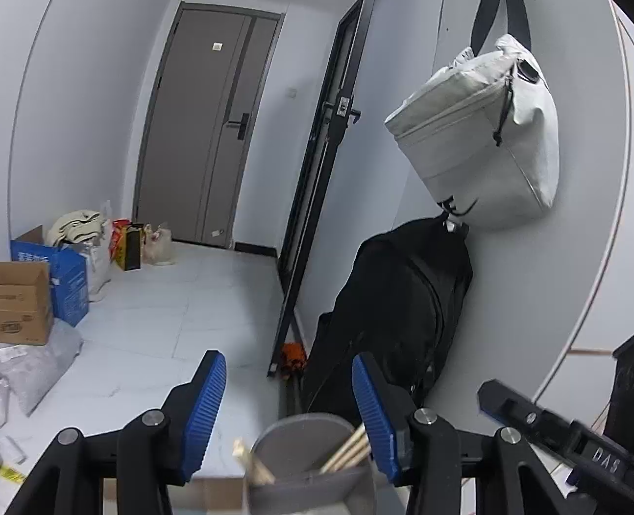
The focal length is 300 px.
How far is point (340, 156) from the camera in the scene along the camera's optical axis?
1219mm

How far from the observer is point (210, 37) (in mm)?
1764

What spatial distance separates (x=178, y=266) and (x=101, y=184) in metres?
0.77

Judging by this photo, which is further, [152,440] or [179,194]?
[179,194]

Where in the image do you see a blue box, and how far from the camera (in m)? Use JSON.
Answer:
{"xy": [65, 277], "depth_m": 0.839}

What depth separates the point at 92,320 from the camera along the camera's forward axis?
101.4 centimetres

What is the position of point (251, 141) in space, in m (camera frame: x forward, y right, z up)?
(2.135, -0.475, 0.890)

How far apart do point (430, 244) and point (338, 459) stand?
1.103 ft

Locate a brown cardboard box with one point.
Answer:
[16,304]

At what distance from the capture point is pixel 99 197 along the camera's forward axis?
60.72 inches

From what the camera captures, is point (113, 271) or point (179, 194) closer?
point (113, 271)

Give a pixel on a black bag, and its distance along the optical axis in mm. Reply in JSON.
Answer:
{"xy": [396, 314], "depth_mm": 408}

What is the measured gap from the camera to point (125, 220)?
1566mm

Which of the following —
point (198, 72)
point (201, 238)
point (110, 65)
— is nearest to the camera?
point (110, 65)

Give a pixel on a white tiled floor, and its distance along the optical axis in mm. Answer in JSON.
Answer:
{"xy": [171, 324], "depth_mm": 1211}

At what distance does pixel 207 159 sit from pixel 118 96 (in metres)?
0.86

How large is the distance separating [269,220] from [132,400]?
5.911ft

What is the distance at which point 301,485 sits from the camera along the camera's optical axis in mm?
183

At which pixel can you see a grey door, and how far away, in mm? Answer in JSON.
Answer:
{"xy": [210, 128], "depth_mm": 2035}

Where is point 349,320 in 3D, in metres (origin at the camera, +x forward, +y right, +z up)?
(0.512, 0.056, -0.108)

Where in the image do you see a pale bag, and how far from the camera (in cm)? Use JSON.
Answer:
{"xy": [484, 133], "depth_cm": 26.9}

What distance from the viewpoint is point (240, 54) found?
187.0cm

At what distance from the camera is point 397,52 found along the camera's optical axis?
80.6 centimetres
